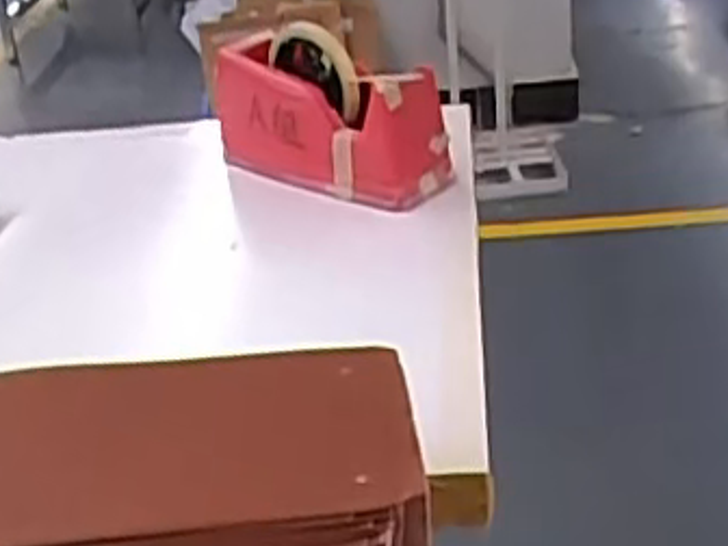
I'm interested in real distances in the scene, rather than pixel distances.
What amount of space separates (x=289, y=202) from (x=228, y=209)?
6.6 cm

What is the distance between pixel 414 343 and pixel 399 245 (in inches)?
6.29

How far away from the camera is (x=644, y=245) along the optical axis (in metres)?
2.235

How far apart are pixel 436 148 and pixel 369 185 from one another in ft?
0.184

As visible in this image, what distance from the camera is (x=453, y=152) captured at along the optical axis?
2.941 feet

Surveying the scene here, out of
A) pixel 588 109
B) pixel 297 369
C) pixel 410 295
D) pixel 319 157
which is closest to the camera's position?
pixel 297 369

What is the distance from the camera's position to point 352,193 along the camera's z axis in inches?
35.20

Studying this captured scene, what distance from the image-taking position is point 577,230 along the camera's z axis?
236.1cm

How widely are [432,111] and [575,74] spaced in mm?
1839

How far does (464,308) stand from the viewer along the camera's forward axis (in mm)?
1021

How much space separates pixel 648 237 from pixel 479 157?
0.391m

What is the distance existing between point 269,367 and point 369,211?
1.183 ft

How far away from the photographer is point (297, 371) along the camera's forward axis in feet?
1.780

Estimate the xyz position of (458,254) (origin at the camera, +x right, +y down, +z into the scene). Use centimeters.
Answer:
(7.3, -1.4, 94.9)

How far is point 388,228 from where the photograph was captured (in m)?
0.911

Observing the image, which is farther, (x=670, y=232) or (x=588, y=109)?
(x=588, y=109)

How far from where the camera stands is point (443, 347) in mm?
1075

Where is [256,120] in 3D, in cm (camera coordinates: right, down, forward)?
(-8.1, -11.6, 92.5)

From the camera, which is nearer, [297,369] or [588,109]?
[297,369]

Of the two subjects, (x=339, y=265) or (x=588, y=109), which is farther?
(x=588, y=109)

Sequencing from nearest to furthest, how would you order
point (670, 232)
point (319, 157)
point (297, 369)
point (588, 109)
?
point (297, 369) → point (319, 157) → point (670, 232) → point (588, 109)

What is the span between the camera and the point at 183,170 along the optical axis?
975 millimetres

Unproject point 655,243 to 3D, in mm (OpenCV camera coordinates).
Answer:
(527, -53, 2209)
